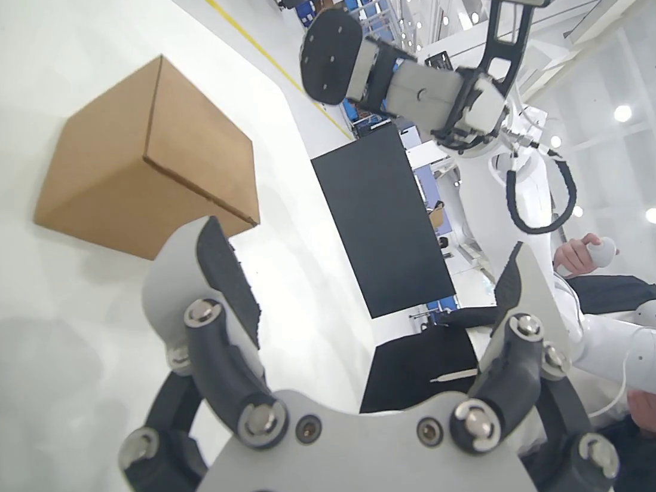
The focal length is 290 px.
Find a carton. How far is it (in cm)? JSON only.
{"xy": [149, 156], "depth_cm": 12.3}
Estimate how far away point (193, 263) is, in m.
0.08
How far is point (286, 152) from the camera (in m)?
0.52
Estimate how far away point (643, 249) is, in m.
4.48
